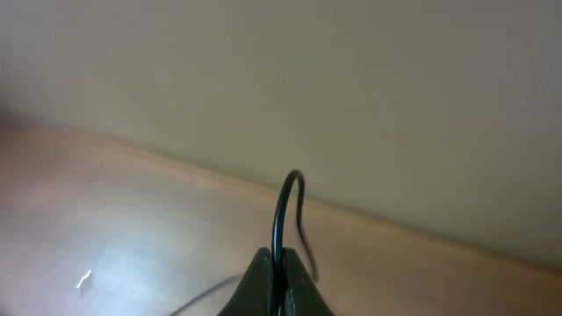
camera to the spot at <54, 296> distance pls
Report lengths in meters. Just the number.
0.442
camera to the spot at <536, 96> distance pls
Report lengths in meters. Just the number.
0.292
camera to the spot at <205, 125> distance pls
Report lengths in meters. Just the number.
0.504
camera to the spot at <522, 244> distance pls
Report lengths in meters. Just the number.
0.438
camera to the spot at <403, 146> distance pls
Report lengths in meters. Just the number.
0.391
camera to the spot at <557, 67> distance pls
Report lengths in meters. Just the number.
0.269
